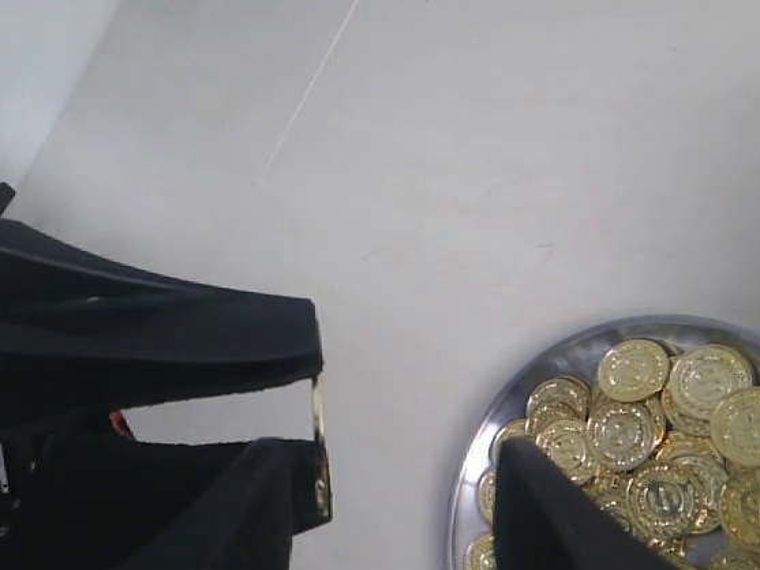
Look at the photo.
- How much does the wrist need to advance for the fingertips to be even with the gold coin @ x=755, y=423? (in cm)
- 14.4 centimeters
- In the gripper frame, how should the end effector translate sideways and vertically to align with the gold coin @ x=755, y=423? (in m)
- 0.154 meters right, 0.075 meters down
